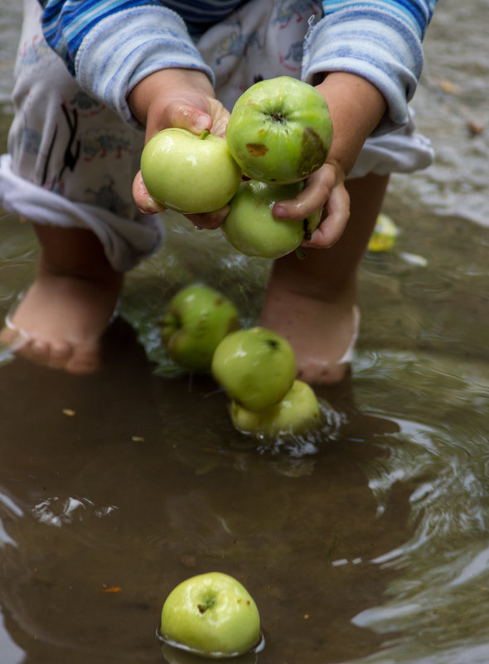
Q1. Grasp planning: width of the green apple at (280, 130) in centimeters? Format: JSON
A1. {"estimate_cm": 6}

